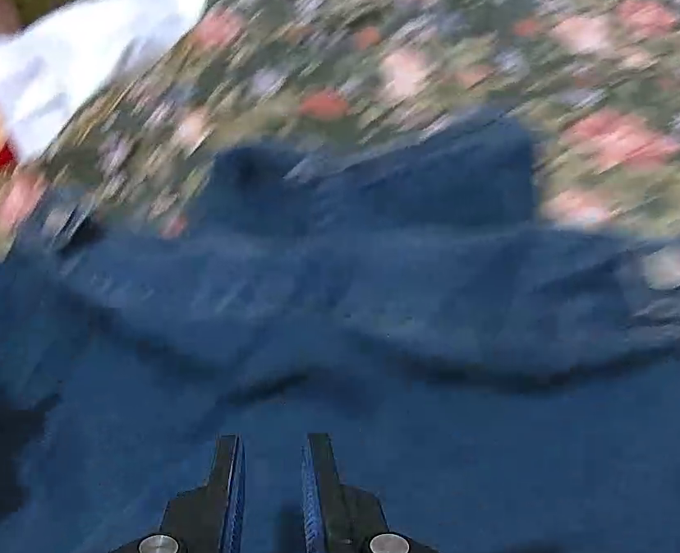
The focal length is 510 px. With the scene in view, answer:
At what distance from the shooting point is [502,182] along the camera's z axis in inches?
7.29

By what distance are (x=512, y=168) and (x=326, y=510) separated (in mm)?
146

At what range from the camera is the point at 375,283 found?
0.210 meters

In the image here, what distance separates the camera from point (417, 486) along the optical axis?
0.182 meters

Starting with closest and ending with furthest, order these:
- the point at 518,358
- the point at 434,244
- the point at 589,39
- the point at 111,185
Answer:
the point at 518,358, the point at 434,244, the point at 111,185, the point at 589,39

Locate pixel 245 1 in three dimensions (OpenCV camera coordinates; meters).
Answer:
(-0.086, -0.281, 0.450)

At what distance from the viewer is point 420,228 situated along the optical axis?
21.0 centimetres

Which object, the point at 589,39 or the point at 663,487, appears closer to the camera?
the point at 663,487

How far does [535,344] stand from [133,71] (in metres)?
0.462

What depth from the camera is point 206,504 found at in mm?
88

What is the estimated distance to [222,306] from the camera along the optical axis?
0.731 feet

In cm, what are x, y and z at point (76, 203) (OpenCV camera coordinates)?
(-14.5, -4.3, 25.3)

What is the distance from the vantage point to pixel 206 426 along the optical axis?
220 mm

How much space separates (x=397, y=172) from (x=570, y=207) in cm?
8.2

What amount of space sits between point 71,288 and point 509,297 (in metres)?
0.212

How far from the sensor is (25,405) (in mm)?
232

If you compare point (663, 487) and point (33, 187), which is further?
point (33, 187)

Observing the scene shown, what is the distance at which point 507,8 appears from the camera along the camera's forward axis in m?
0.408

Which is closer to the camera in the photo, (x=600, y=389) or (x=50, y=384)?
(x=600, y=389)

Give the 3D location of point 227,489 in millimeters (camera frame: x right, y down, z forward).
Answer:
(-22, 43, 93)

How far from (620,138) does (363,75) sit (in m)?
0.224

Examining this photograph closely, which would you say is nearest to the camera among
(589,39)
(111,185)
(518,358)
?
(518,358)

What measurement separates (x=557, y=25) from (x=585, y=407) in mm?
387
